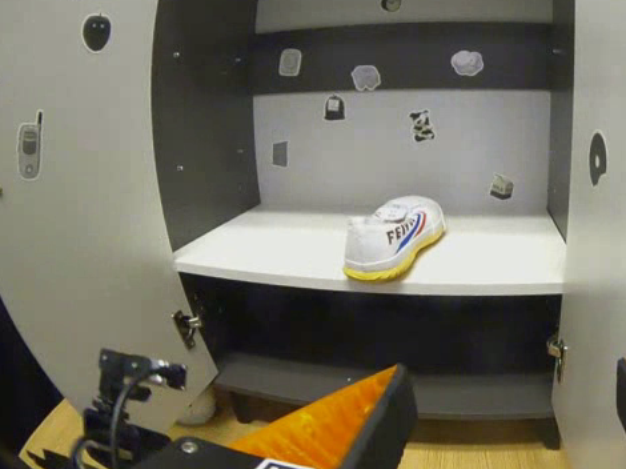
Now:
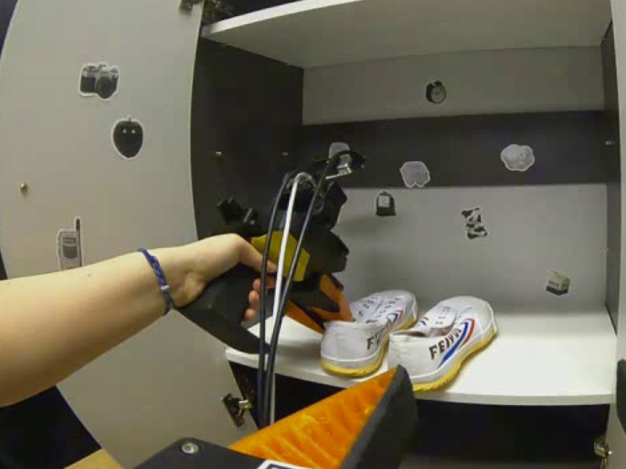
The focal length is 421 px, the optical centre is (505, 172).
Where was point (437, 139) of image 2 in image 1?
[389, 44]
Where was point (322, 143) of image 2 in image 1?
[274, 49]
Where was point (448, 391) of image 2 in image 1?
[403, 281]
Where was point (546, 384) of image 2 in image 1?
[499, 270]
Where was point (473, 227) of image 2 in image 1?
[421, 129]
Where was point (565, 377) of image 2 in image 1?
[516, 265]
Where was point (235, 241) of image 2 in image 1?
moved
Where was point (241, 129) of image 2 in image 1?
[201, 35]
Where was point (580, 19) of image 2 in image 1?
out of view
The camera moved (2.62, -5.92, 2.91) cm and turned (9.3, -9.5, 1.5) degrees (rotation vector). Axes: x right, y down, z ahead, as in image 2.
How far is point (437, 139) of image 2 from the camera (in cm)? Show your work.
Match in image 1: (389, 44)
Lens distortion: too large to triangulate
Depth ≈ 65.0 cm
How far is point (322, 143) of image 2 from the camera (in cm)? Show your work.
Match in image 1: (274, 49)
Lens distortion: too large to triangulate
Depth ≈ 66.9 cm
